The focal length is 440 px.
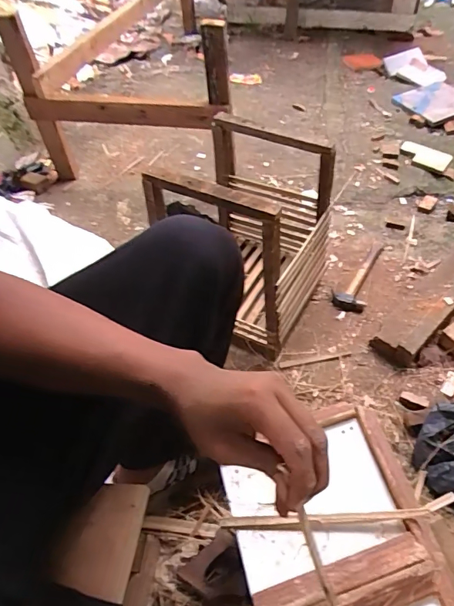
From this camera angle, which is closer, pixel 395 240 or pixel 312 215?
pixel 312 215

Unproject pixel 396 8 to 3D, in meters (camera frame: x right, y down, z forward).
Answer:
(0.877, -1.514, 2.198)

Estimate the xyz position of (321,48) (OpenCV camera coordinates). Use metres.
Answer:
(0.484, -1.285, 2.205)

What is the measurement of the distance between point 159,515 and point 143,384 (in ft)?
1.664

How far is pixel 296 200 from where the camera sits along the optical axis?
39.47 inches

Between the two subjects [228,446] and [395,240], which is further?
[395,240]

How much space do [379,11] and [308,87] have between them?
81.0 centimetres

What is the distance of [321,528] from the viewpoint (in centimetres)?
46.0

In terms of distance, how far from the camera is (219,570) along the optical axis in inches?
27.52

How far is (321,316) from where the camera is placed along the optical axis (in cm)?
102.9

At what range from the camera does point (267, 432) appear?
11.28 inches

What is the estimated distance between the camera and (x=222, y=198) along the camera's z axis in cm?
73.0

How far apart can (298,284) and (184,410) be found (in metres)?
0.627

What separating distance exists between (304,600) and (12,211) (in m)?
1.031

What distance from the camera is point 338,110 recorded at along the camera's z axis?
1.694m

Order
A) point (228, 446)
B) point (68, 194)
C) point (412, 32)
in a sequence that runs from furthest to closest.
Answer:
point (412, 32), point (68, 194), point (228, 446)

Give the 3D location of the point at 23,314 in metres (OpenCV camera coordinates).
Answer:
(-0.173, 0.011, 0.398)

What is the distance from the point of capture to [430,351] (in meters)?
0.924

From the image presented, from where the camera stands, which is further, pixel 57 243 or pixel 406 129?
pixel 406 129

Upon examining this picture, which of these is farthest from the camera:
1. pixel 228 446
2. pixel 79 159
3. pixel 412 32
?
pixel 412 32

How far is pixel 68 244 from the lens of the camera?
3.708 ft

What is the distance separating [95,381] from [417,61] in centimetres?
218.6

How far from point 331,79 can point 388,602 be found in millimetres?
1932
